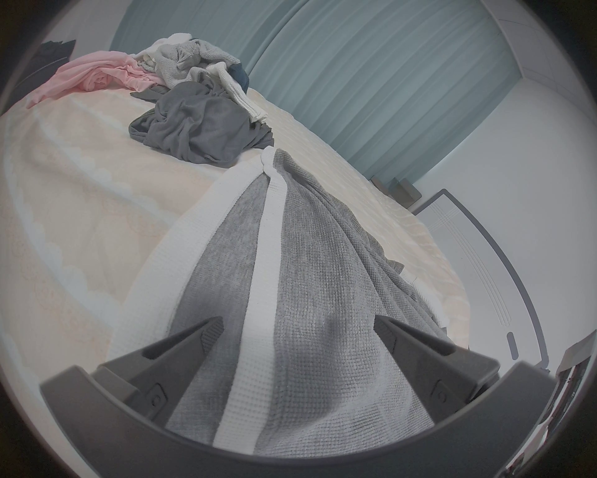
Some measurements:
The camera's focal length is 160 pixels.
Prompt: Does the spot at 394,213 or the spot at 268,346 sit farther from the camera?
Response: the spot at 394,213

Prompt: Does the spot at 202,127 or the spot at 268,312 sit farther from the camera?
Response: the spot at 202,127

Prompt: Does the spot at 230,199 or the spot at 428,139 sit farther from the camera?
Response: the spot at 428,139

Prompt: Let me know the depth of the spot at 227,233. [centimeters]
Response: 12.1 cm

